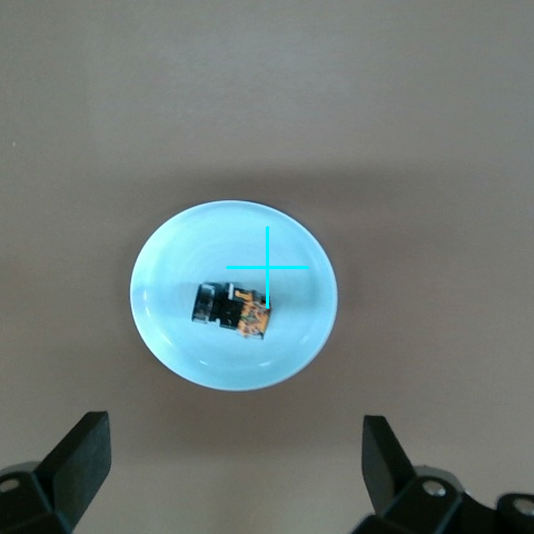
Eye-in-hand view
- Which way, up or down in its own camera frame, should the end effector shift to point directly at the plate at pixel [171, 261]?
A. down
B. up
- B. up
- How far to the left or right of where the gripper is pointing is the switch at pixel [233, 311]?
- 1.7 centimeters left.
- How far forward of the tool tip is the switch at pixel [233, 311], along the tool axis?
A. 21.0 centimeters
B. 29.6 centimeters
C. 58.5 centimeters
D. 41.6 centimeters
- A. 21.0 centimeters
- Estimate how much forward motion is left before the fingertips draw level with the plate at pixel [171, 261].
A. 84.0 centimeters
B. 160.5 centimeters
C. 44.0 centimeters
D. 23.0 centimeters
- D. 23.0 centimeters
